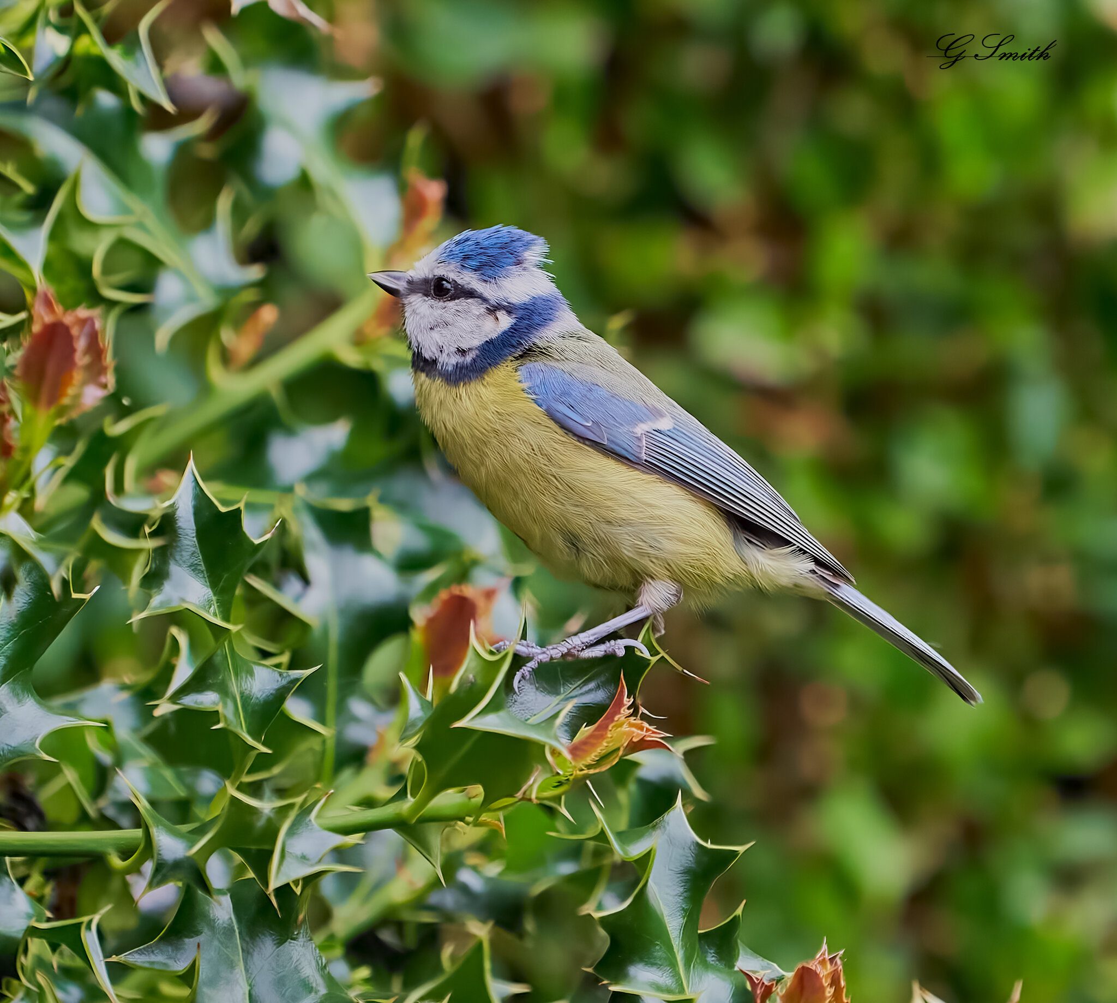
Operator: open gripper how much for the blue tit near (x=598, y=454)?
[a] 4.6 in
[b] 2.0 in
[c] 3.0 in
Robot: [b] 2.0 in
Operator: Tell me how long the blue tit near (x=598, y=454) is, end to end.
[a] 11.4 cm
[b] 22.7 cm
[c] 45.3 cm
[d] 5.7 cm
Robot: [a] 11.4 cm
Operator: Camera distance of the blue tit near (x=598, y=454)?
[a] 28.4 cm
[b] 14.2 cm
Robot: [a] 28.4 cm
